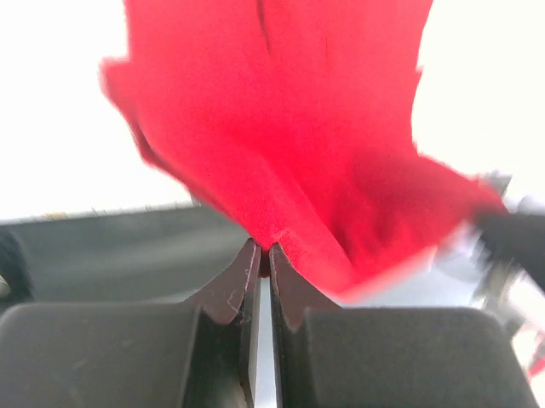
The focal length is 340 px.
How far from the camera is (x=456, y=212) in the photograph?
257mm

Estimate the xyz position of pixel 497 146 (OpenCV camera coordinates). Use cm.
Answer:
(31.2, -8.1, 44.4)

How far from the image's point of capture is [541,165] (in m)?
0.52

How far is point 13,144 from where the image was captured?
0.21 m

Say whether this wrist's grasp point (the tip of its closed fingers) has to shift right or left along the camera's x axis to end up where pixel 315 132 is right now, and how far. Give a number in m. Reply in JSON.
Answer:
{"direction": "right", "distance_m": 0.042}

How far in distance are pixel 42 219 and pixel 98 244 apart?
47mm

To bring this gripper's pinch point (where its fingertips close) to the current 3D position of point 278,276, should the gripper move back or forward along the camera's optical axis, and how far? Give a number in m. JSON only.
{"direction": "back", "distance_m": 0.049}

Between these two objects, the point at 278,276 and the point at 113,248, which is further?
the point at 113,248

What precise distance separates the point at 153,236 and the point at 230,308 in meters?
0.24

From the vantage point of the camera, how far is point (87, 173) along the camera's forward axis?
24.5 cm

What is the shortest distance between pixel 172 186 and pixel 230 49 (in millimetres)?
117

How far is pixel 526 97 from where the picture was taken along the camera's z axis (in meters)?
0.41

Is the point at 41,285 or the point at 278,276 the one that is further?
the point at 41,285

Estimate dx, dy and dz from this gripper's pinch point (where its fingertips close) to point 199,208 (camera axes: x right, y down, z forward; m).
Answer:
(-0.058, -0.017, 0.152)

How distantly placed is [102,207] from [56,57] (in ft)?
0.37

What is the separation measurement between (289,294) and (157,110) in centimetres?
18.5

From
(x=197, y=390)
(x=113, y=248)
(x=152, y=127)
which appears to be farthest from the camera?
(x=113, y=248)

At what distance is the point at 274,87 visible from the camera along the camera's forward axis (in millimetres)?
251

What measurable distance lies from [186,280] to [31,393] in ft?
1.06

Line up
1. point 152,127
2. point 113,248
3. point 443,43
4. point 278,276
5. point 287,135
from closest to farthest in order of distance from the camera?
point 278,276 → point 152,127 → point 287,135 → point 113,248 → point 443,43

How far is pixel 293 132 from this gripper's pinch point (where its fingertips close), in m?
0.14

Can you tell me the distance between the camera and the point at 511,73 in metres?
0.38

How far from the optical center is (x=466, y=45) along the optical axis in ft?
1.08

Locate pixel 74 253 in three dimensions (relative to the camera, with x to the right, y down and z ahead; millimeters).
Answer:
(-159, 39, 275)

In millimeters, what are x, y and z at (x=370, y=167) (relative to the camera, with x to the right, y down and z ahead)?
(89, -34, 286)

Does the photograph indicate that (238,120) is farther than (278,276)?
Yes

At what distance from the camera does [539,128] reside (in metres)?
0.46
